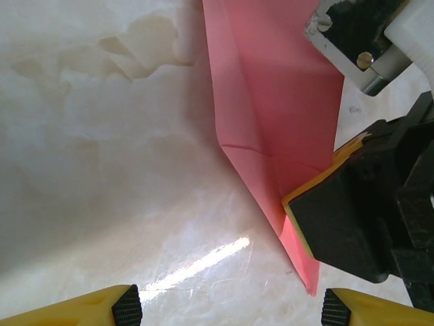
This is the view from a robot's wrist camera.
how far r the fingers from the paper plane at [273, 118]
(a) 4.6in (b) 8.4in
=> a
